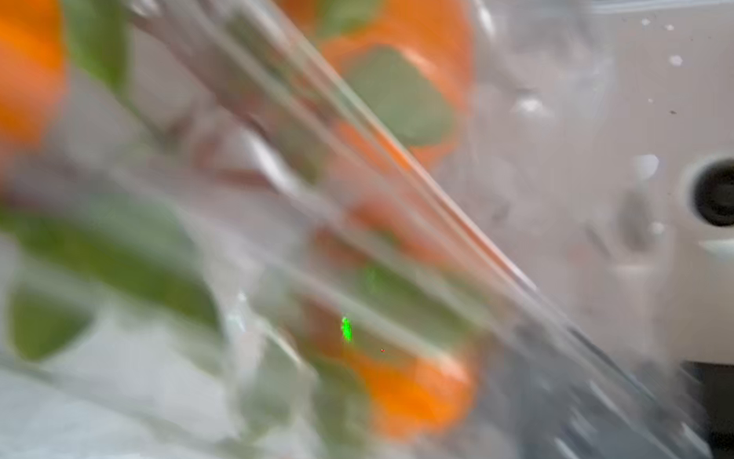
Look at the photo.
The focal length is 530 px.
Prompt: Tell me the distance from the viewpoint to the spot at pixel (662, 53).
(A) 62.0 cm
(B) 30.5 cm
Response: (A)

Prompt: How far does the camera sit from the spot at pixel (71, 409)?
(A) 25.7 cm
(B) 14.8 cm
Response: (B)

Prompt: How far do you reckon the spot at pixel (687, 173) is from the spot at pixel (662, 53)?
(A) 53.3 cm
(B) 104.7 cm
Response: (A)

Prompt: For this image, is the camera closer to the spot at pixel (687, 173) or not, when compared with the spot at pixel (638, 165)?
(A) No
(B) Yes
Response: (B)

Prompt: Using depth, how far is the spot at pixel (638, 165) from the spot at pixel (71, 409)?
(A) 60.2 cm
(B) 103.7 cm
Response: (A)

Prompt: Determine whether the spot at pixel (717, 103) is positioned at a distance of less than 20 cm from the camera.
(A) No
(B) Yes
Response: (A)

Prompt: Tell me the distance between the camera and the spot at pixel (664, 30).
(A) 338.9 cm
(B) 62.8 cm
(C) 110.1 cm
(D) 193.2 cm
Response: (B)

